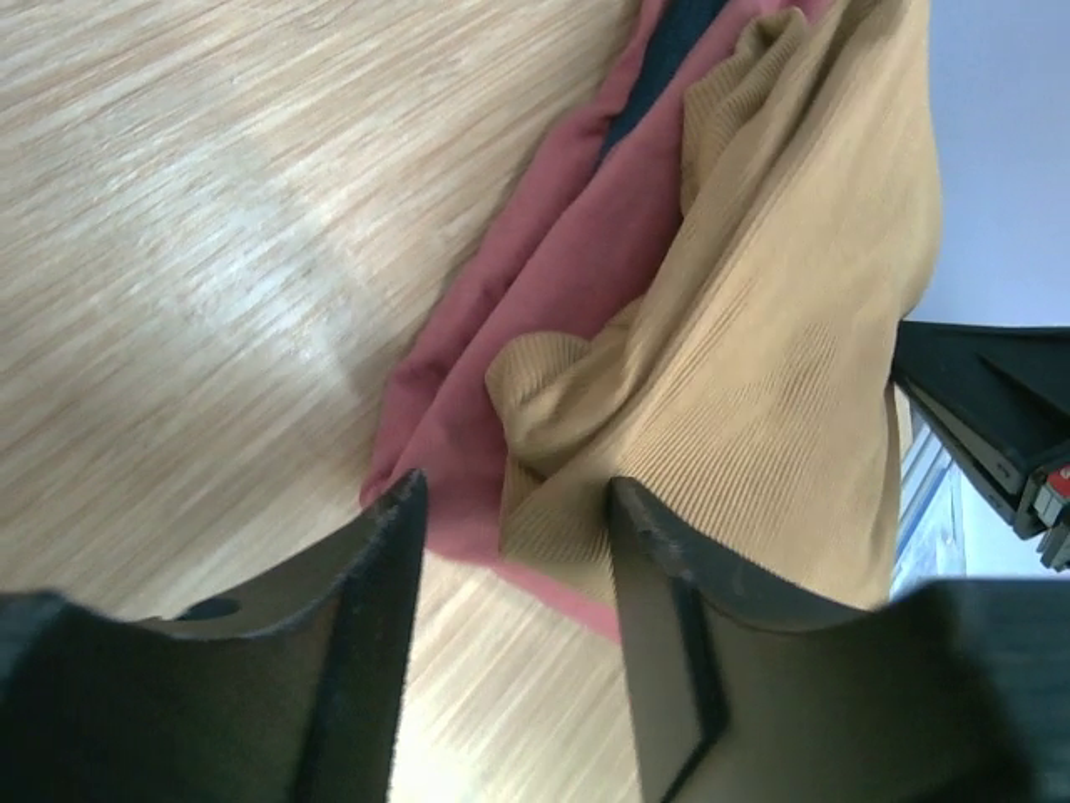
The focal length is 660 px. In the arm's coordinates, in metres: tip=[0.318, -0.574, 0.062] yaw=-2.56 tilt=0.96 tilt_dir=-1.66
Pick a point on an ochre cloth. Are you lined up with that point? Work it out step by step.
Ochre cloth: pixel (786, 335)
Spot straight below the gripper: (521, 485)
Offset right in the image ≈ 0.062 m
Offset up in the image ≈ 0.032 m
Image right, in the arm's axes = (cos(yaw), sin(yaw)) = (cos(-2.56), sin(-2.56)) = (-0.836, -0.549)
Image up, in the arm's axes = (-sin(yaw), cos(yaw)) = (0.549, -0.836)
Move = offset right × image right + offset up × image up = 0.062 × (-0.836, -0.549) + 0.032 × (0.549, -0.836) = (-0.034, -0.061) m
New position = tip + move = (0.318, -0.574) + (-0.034, -0.061) = (0.284, -0.635) m
Length of the move = √((-0.034)² + (-0.061)²) = 0.070 m
Lined up (within 0.02 m)? 0.070 ≥ 0.02, so no
